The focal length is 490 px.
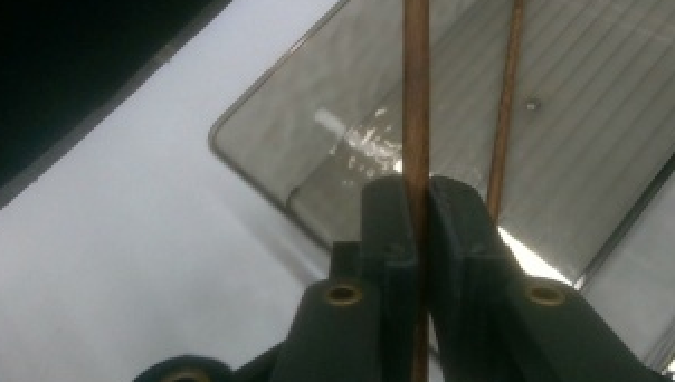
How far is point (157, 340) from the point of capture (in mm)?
268

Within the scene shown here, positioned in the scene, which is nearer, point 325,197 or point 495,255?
point 495,255

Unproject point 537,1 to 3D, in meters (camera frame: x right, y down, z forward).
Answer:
(0.119, -0.113, 0.279)

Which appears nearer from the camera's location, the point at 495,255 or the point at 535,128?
the point at 495,255

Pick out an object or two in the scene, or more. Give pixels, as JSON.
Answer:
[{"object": "held chopstick", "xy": [416, 81]}]

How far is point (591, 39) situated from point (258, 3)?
8.97 inches

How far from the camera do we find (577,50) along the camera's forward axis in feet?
0.843

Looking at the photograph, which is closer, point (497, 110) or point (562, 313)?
point (562, 313)

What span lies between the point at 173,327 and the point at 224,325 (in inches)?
1.23

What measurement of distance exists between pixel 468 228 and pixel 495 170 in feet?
0.560

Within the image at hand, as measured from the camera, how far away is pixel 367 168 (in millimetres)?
268

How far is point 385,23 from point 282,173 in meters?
0.095

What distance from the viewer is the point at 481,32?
282mm

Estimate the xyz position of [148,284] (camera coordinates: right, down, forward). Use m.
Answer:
(-0.107, 0.053, 0.285)

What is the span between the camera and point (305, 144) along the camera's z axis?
261mm

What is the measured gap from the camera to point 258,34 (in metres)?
0.343

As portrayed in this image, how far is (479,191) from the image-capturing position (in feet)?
0.795

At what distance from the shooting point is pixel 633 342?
7.61 inches
